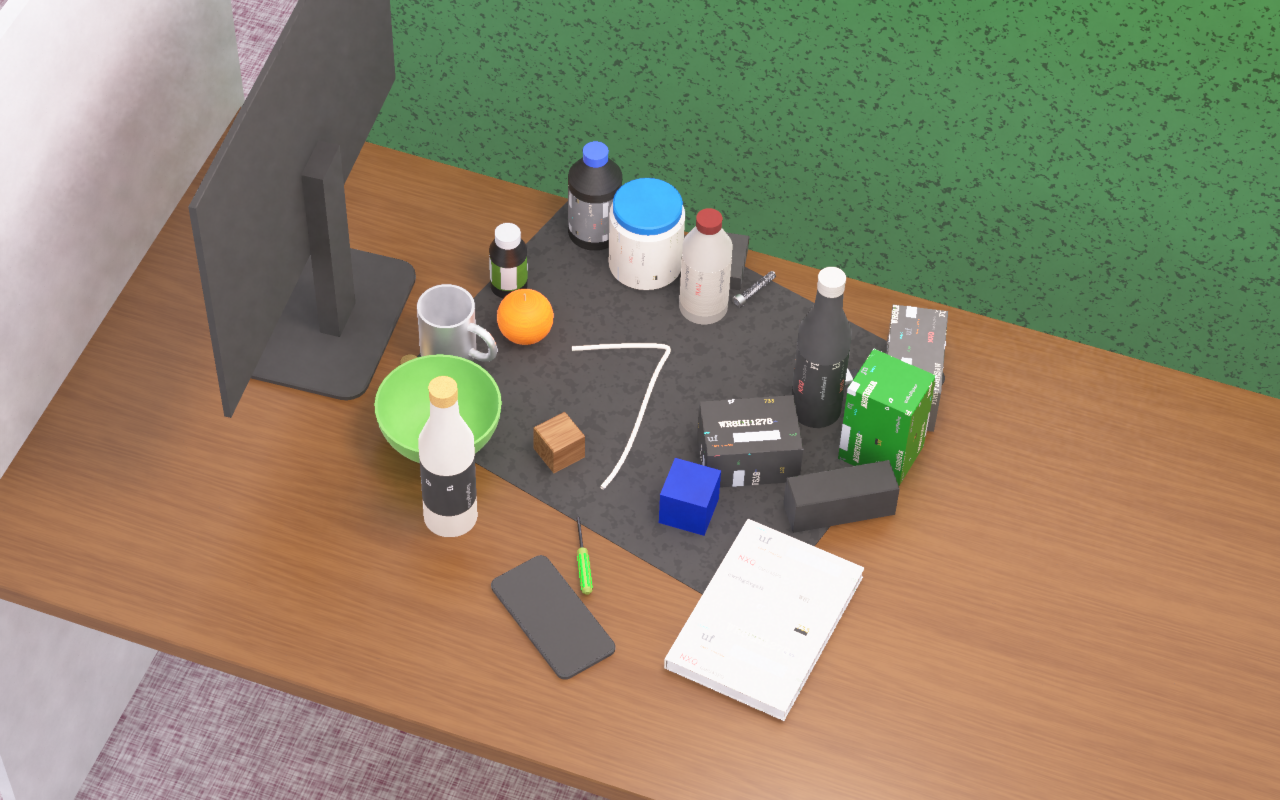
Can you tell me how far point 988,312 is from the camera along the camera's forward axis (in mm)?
3436

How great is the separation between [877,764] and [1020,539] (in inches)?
13.41

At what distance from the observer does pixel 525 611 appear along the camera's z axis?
2760mm

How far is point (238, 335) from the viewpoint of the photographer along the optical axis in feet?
8.859

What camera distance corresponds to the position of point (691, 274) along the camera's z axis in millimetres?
2964

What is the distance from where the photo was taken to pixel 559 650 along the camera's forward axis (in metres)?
2.730

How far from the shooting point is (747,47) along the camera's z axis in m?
3.218

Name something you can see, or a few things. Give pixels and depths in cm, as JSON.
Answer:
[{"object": "jar", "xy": [646, 234], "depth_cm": 297.7}]

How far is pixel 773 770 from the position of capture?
265.4 centimetres

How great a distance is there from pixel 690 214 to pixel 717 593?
86.6cm

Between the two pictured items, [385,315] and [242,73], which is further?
[242,73]

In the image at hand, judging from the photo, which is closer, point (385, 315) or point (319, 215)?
point (319, 215)

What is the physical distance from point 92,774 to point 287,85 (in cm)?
115.6

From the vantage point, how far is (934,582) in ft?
9.206

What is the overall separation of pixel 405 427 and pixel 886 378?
554mm

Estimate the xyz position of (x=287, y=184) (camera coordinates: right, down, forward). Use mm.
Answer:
(-381, -233, 2746)

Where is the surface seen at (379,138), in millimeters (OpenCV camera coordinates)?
(-370, -371, 3603)
